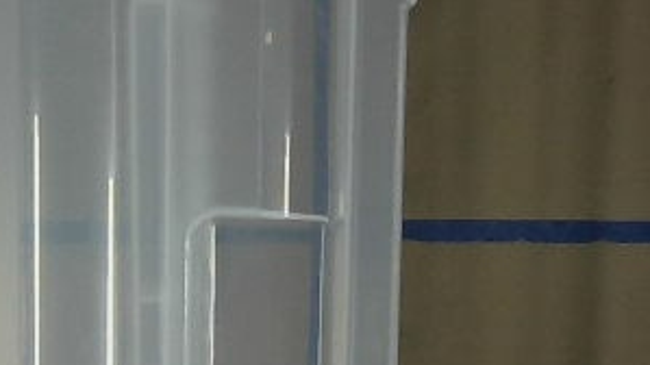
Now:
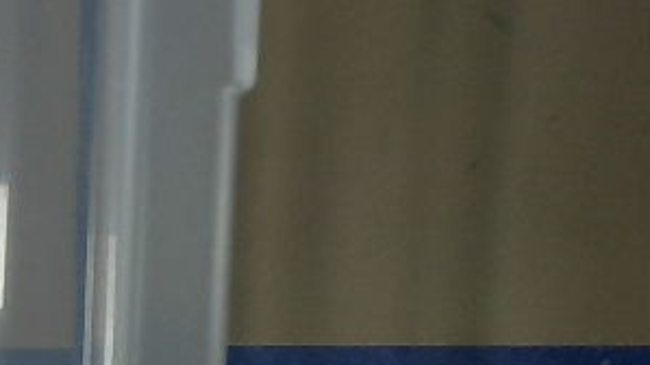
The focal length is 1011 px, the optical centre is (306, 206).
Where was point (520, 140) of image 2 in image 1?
[647, 59]
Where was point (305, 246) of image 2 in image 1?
[478, 145]
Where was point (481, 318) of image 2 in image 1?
[618, 199]
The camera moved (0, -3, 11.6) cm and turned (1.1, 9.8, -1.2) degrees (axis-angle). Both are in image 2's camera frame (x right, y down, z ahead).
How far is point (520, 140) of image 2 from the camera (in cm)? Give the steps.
In image 1: (647, 59)
Lens distortion: small
With the camera's turn undone = (647, 59) rotated by (-1.1, -9.8, 1.2) degrees = (465, 90)
Parallax in x = 465 - 520 = -55 px
Pixels from centre = 465 - 306 = 159 px
Depth = (focal length · move right - pixels from centre · move ahead) / parallax = (1011 · 0 - 159 · 11.6) / (-55) = (0 - 1844.4) / (-55) = -1844.4 / (-55) = 33.5 cm
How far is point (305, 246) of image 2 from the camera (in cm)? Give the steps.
In image 1: (478, 145)
Lens distortion: small
With the camera's turn undone = (478, 145) rotated by (-1.1, -9.8, 1.2) degrees = (304, 167)
Parallax in y = 167 - 246 = -79 px
Pixels from centre = 167 - 206 = -39 px
Depth = (focal length · move down - pixels from centre · move ahead) / parallax = (1011 · (-3) - (-39) · 11.6) / (-79) = (-3033 - (-452.4)) / (-79) = -2580.6 / (-79) = 32.7 cm
